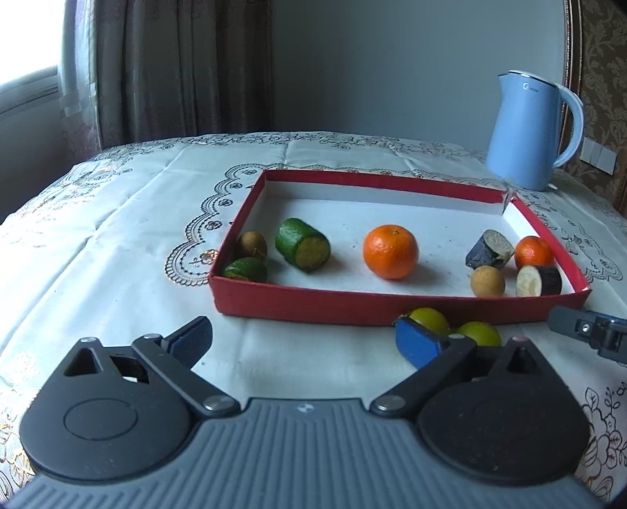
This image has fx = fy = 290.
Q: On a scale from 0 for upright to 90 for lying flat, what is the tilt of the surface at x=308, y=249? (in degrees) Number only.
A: 17
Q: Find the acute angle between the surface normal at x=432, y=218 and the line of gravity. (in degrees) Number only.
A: 3
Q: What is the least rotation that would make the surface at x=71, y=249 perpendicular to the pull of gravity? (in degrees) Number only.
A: 0
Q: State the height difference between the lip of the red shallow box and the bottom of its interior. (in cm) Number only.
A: 3.3
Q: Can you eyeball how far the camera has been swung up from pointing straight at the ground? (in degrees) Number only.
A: 53
